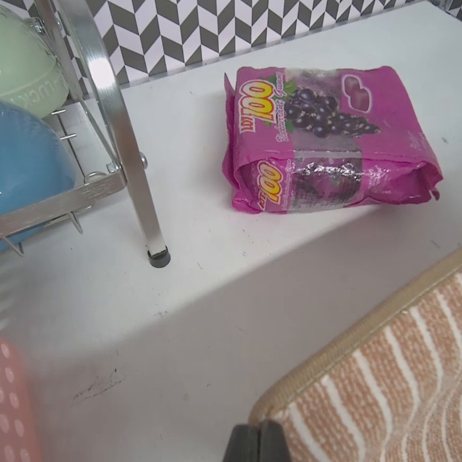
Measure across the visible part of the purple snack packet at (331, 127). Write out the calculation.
Real size ≈ 12.2 cm
Endpoints: (331, 70), (332, 207)
Size in pixels = sqrt((332 - 331)^2 + (207 - 70)^2) = 137 px
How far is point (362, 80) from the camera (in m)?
0.289
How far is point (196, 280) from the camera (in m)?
0.243
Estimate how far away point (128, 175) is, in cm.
19.5
